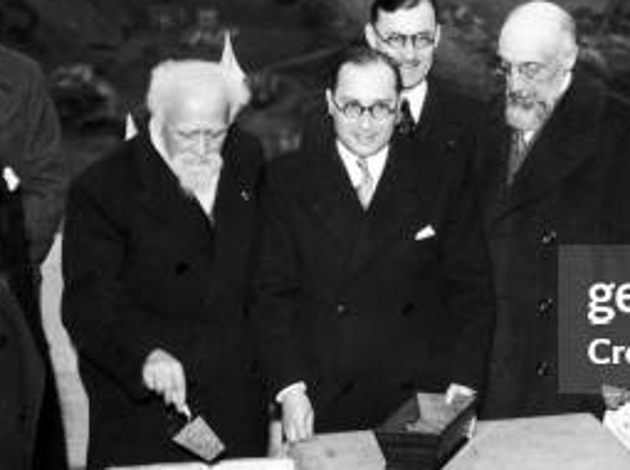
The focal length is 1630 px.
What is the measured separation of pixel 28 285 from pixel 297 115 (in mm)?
35221

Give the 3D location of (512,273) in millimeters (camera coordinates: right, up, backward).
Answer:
(610, -119, -5039)

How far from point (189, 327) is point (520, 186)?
1088mm

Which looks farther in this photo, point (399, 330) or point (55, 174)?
point (55, 174)

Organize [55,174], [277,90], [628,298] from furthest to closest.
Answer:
[277,90] > [55,174] > [628,298]

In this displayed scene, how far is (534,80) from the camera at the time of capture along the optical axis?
492cm

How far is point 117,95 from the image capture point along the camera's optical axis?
130ft

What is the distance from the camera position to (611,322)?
4.60m

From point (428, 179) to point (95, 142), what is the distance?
31698 mm

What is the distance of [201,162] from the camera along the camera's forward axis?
4.69 m

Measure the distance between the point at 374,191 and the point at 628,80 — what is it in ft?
133

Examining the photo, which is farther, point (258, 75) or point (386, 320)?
point (258, 75)

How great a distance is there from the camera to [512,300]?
16.6ft

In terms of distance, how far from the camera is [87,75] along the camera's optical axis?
125 feet

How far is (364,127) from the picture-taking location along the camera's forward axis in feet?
15.1

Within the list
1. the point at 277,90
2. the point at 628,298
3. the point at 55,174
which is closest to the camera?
the point at 628,298

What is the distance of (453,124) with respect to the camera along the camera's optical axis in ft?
16.7

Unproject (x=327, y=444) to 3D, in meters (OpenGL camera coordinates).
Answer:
(0.03, -0.53, -4.17)

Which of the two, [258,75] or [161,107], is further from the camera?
[258,75]

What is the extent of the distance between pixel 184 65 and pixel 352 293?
81 cm

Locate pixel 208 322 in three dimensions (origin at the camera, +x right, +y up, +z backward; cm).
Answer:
(-31, -25, -480)

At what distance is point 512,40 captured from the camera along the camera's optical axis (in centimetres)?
493

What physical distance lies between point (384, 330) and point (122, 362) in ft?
2.46
